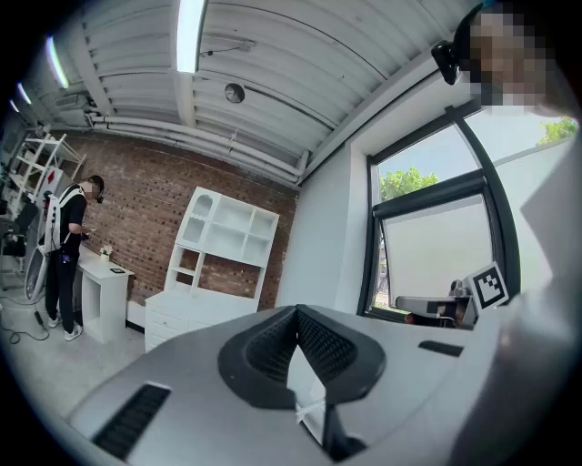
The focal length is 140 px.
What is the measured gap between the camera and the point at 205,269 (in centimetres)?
145.8

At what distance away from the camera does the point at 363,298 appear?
0.91 metres

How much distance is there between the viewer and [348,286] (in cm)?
89.4

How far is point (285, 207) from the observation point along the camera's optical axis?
79.33 inches

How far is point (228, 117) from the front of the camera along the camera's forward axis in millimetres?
1346

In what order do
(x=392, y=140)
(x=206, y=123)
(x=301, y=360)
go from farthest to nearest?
(x=206, y=123), (x=392, y=140), (x=301, y=360)

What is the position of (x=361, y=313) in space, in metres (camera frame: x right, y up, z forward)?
(0.501, -0.567, 0.875)

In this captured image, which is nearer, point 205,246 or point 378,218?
point 378,218

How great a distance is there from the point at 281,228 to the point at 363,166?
1284 mm

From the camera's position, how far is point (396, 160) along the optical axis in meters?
1.05

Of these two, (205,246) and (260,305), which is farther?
(260,305)

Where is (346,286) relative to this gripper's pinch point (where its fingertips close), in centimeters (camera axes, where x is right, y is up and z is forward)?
(36.3, -29.2, 77.8)

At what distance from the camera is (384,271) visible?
1010 millimetres

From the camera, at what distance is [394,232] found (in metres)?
1.02

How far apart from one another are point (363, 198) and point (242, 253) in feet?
4.21

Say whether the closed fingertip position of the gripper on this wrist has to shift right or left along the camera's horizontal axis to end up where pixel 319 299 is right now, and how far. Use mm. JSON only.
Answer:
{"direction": "right", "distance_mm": 192}

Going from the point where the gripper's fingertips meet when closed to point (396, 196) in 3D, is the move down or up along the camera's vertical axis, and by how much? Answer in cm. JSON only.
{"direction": "up", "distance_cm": 40.7}

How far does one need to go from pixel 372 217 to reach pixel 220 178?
185.8cm

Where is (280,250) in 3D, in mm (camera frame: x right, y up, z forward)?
(-177, -199, 1894)

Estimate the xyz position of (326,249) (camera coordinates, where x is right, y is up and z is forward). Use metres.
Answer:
(0.270, -0.110, 1.113)

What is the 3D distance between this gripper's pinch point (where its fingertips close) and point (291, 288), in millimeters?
1441

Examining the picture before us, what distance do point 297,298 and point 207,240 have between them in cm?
111.0

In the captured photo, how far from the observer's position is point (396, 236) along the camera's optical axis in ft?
3.29

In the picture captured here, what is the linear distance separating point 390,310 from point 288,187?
1983mm

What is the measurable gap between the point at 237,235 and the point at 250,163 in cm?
94.4

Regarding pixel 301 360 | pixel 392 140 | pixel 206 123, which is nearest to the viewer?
pixel 301 360

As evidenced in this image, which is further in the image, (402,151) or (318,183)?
(318,183)
